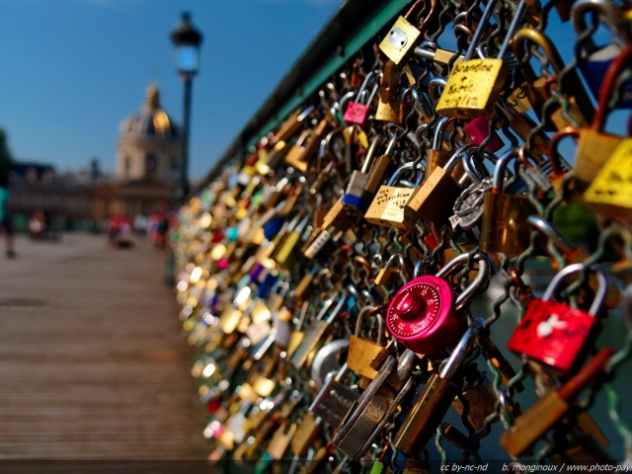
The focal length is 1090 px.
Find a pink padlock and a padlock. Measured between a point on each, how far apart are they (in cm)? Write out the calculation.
Pink padlock: at (434, 307), depth ~ 67.4 cm
Padlock: at (594, 134), depth ~ 54.0 cm
Offset across the image ~ 11.5 cm
Depth offset = 67.4 - 54.0 = 13.4 cm
Straight-line distance = sqrt(offset across the image**2 + depth offset**2) = sqrt(11.5**2 + 13.4**2) = 17.7 cm
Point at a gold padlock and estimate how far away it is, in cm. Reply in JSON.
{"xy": [505, 215], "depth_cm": 61.0}
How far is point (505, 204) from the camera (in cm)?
60.9
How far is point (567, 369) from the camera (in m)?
0.550
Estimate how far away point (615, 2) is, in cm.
55.7
